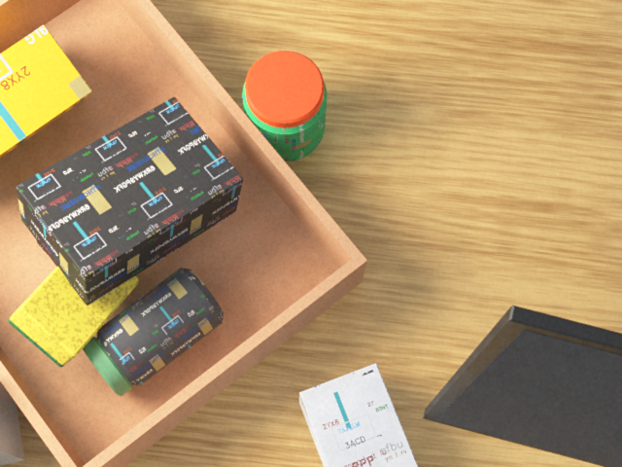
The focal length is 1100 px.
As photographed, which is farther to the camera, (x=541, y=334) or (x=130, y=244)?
(x=130, y=244)

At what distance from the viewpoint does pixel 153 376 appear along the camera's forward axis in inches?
37.26

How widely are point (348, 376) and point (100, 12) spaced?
440 millimetres

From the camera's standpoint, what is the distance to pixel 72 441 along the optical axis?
954 mm

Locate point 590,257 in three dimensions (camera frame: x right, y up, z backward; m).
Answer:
(0.258, -0.022, -1.012)

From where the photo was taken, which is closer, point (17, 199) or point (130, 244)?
point (130, 244)

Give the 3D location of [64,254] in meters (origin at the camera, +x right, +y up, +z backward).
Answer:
(-0.196, -0.017, -0.875)

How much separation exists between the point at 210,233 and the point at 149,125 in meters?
0.130

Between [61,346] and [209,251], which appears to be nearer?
[61,346]

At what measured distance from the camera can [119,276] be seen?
907mm

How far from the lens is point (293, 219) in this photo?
101.5 centimetres

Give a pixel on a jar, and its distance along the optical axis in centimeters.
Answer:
(154, 331), 92.2 centimeters

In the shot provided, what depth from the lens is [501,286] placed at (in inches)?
39.47

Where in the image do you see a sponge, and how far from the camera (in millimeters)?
[64,316], 904 millimeters

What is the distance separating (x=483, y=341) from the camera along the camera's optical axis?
597mm

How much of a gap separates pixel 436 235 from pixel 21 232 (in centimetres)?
38.2

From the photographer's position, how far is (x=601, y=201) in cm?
102.7

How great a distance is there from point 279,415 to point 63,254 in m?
0.240

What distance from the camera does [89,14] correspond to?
42.23 inches
